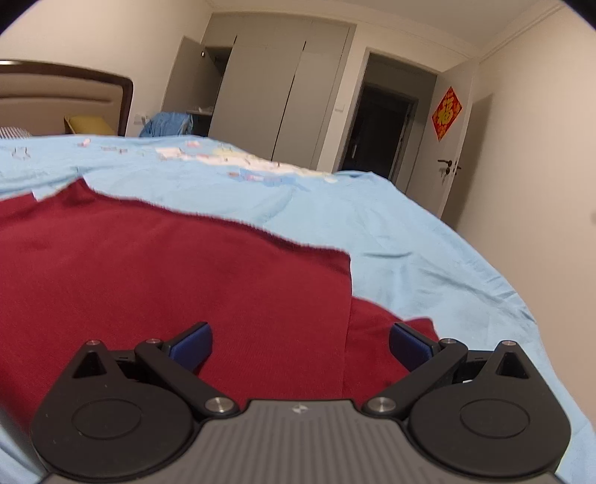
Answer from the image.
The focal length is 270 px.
How much further from the camera does point (234, 88) appear to be than point (482, 208)?
Answer:
2.6 feet
how far is point (310, 52) from point (357, 96) in real life
Answer:
2.4 feet
What distance is point (310, 52) from the camera at?
Answer:
7.9 feet
Give me the depth of point (185, 127).
Answer:
7.9 feet
What is the true 3D distance from point (482, 208) to point (238, 57)?
Answer:
9.6 feet
